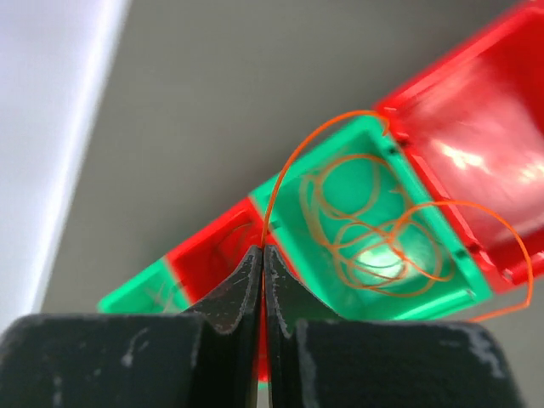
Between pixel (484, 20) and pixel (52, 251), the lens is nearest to pixel (484, 20).
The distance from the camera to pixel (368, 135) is 0.26 m.
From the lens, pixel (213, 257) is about 0.38 m away.
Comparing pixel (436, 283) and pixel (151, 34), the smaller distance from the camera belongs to pixel (436, 283).
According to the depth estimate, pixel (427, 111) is 0.30 m from the camera.
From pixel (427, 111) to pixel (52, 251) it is 0.56 m.
